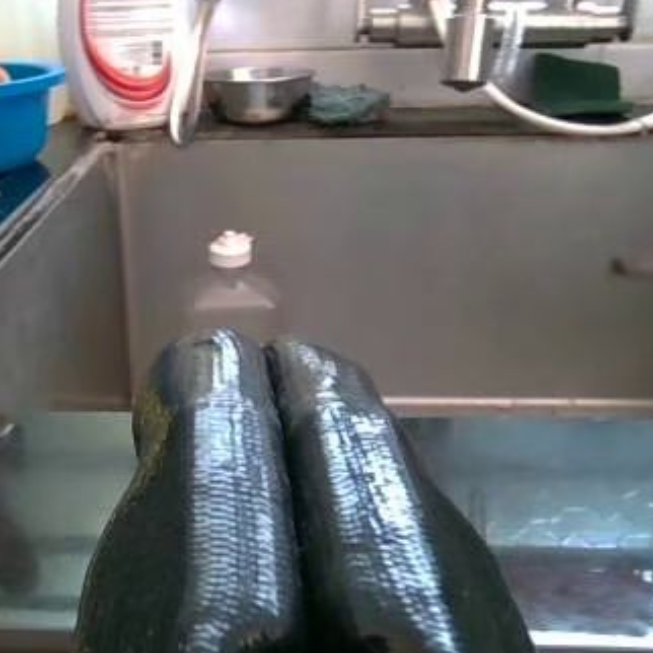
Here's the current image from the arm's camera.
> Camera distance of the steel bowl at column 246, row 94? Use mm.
Estimated at 593 mm.
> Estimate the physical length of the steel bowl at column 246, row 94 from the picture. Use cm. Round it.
Roughly 7 cm at its longest.
